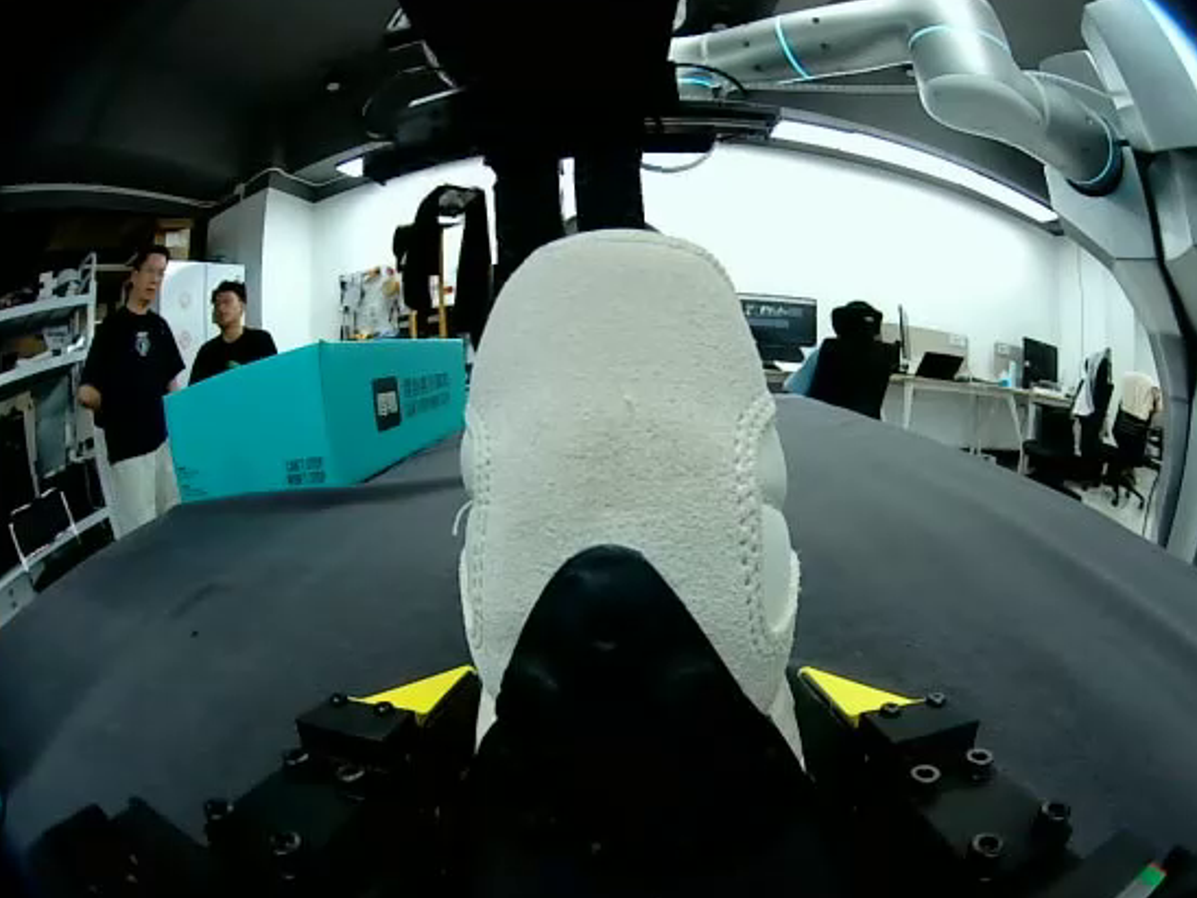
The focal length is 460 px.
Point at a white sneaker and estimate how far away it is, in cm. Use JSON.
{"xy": [623, 409], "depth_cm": 7.9}
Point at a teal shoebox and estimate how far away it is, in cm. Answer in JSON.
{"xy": [326, 414], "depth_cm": 33.3}
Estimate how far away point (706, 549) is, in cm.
7.9
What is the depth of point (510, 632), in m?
0.08
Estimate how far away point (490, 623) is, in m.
0.08
